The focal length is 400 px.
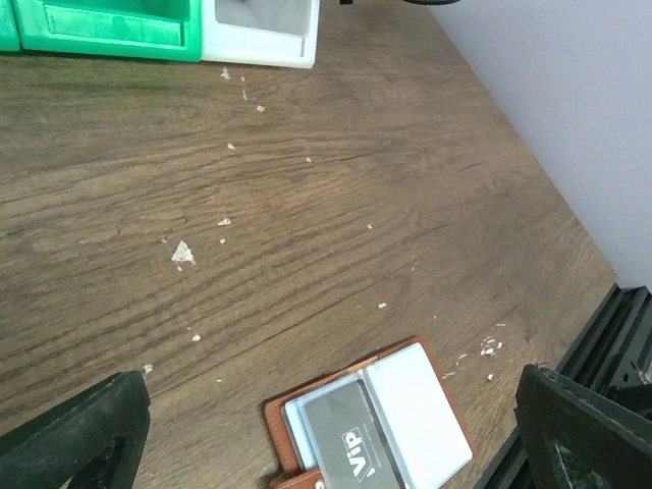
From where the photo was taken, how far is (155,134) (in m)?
0.304

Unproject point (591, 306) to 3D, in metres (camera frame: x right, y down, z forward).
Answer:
(0.354, 0.079, 0.536)

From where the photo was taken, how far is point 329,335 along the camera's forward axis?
0.995 feet

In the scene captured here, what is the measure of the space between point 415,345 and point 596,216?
1.731 feet

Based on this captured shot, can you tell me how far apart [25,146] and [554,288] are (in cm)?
55.6

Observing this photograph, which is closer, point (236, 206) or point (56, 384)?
point (56, 384)

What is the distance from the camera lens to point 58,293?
0.733ft

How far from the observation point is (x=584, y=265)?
58.0 centimetres

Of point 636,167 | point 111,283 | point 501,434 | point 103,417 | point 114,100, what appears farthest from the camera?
point 636,167

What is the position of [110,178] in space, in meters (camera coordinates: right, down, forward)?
(-0.150, -0.047, 0.270)

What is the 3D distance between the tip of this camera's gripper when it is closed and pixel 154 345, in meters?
0.179

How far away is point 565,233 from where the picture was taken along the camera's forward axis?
595mm

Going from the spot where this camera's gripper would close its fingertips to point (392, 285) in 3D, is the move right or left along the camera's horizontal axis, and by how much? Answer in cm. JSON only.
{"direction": "right", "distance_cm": 5.6}

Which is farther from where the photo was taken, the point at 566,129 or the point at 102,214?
the point at 566,129

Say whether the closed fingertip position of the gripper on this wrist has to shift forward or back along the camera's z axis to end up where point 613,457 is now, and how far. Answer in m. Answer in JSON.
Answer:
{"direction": "back", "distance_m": 0.031}

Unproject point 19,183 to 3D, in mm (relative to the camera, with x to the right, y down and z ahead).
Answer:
(-188, -39, 239)

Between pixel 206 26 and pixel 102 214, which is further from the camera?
pixel 206 26

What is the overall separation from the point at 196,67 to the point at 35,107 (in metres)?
0.138

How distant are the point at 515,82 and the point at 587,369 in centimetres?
49.7

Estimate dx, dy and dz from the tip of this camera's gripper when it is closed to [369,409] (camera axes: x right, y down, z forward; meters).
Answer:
(0.027, 0.079, 0.185)

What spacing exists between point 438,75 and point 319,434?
555 millimetres

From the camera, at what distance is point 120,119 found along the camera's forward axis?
294 millimetres

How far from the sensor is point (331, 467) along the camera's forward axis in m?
0.248

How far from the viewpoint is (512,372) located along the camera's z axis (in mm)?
393

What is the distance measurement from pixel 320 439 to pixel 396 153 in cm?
32.0

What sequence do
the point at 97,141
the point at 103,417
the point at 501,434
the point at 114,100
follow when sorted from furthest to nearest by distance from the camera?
the point at 501,434, the point at 114,100, the point at 97,141, the point at 103,417

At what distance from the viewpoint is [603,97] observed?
618 mm
